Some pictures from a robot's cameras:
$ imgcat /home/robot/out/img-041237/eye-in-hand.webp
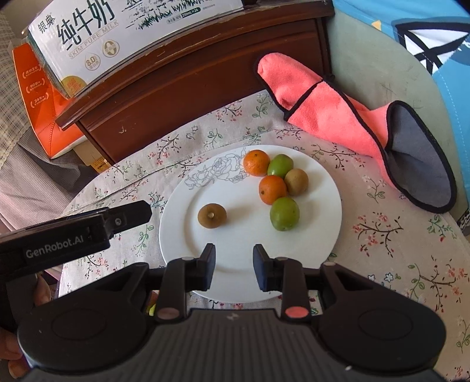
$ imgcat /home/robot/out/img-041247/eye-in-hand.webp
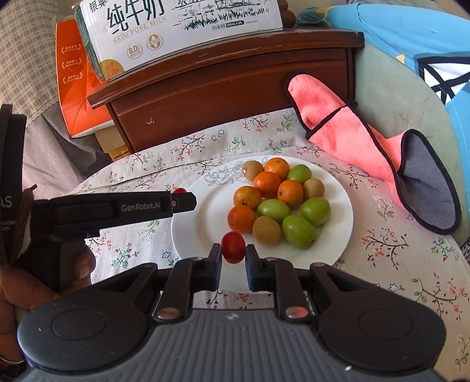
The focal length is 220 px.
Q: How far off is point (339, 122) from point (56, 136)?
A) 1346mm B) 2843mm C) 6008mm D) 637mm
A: D
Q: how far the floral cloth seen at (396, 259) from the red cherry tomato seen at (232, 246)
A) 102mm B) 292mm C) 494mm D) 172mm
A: D
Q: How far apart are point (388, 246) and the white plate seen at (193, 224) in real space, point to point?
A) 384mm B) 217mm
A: B
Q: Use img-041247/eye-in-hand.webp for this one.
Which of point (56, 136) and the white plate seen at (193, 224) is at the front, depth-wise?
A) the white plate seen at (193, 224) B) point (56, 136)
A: A
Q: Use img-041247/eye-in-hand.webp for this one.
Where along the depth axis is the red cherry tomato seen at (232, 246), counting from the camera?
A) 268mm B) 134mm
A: B
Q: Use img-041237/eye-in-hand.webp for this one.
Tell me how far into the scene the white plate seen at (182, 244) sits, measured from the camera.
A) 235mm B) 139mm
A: A
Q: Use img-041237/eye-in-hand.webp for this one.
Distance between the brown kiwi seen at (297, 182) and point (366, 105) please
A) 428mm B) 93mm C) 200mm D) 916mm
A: C
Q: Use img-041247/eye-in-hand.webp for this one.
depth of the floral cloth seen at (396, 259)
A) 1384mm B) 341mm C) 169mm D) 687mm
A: C
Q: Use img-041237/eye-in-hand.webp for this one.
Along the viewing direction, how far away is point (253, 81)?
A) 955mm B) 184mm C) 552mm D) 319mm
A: D
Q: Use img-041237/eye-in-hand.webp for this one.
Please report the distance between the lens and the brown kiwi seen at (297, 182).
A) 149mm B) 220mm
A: B
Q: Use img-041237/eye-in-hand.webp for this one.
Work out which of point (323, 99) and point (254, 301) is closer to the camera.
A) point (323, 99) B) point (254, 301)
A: B
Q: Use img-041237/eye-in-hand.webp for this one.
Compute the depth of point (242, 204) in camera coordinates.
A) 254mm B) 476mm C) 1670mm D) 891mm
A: A
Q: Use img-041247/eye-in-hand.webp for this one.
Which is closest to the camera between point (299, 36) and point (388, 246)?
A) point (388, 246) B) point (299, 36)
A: A
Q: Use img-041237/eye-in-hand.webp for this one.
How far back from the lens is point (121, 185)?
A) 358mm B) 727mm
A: A
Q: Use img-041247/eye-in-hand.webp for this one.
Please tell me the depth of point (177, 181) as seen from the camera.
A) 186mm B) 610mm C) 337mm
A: C
